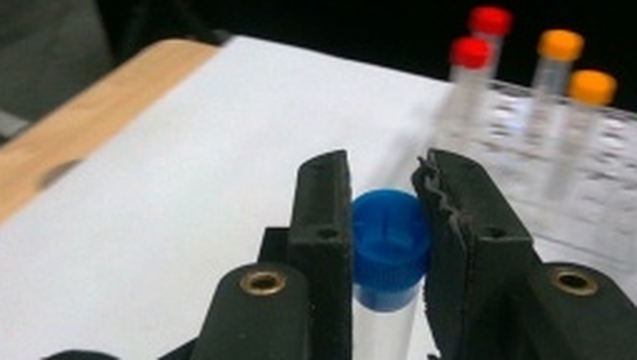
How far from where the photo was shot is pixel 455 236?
0.257ft

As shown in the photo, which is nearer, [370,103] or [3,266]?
[3,266]

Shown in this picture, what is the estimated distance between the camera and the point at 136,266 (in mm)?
357

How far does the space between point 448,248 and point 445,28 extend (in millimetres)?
1063

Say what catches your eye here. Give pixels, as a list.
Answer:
- blue-capped test tube [380, 341]

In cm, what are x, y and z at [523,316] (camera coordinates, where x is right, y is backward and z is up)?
(2.7, -7.1, -1.8)

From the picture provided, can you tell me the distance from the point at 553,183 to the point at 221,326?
12.86 inches

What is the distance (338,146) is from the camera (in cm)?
45.5

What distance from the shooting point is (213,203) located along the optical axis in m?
0.402

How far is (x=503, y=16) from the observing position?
14.00 inches

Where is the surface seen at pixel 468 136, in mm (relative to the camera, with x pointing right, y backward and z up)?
(100, -360, 29)

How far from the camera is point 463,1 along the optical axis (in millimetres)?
1024

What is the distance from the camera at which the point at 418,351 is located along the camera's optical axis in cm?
30.9

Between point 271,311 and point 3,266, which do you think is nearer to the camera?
point 271,311

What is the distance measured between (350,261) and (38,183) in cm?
43.5

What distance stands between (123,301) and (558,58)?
314 millimetres

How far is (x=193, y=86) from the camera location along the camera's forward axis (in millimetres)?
524

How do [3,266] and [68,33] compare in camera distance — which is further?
[68,33]
